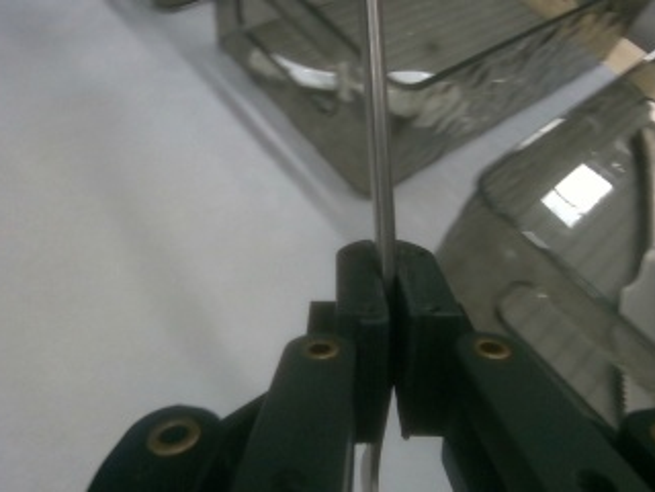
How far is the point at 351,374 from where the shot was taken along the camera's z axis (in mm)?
64

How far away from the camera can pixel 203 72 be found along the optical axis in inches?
10.54

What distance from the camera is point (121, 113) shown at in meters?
0.244

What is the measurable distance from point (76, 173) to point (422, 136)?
0.170 m

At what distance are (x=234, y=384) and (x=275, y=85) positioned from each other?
0.159 metres

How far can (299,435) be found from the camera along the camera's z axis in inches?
2.08

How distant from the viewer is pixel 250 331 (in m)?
0.195

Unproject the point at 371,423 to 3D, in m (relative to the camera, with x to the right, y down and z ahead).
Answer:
(0.008, 0.030, 0.076)

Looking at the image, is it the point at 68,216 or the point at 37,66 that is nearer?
the point at 68,216

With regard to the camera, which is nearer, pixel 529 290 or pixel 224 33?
pixel 529 290

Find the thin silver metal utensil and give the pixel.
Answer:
(375, 124)

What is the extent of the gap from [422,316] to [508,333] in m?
0.121

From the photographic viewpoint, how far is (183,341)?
7.42 inches

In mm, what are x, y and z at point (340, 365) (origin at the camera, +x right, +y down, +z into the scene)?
(2, 18, 66)

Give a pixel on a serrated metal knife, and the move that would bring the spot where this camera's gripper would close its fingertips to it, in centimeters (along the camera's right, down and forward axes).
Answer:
(647, 277), offset (16.3, 1.1, 12.5)

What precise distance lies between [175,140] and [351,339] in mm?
199

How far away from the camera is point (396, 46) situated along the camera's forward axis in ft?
0.997

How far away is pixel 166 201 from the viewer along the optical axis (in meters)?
0.221

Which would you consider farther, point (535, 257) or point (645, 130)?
point (645, 130)
